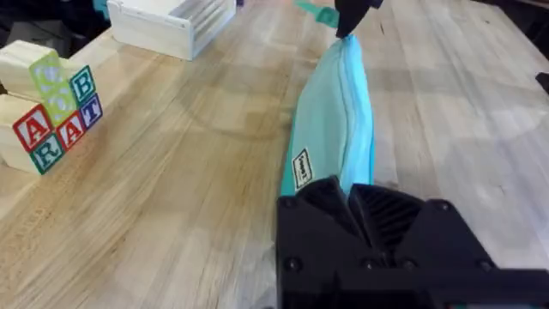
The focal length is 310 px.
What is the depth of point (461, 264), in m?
0.097
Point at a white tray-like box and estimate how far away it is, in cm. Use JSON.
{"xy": [170, 27], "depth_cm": 39.2}
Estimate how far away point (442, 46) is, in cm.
58.7
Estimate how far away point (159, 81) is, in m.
0.380
